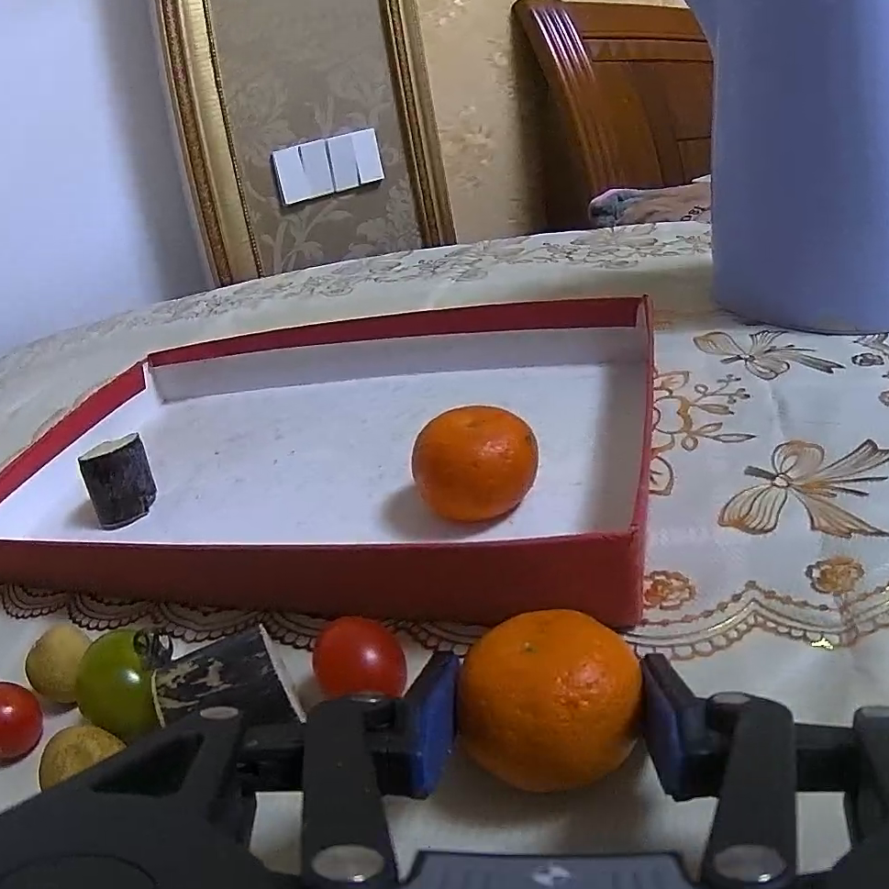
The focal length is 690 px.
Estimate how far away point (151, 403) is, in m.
0.381
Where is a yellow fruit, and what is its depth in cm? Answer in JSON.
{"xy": [75, 750], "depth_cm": 13.9}
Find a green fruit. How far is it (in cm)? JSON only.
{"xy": [50, 666], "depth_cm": 17.6}
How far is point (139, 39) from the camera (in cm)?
73.0
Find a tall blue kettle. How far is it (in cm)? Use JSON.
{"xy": [835, 206], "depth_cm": 32.5}
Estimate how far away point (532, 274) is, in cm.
50.4
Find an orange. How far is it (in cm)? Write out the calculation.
Position in the image: (473, 463)
Opposite edges: (411, 463), (538, 463)
Apparent size = 538 - 411 = 127 px
Actual size: about 4.4 cm
Distance = focal length * actual size / apparent size = 690 * 4.4 / 127 = 23.9 cm
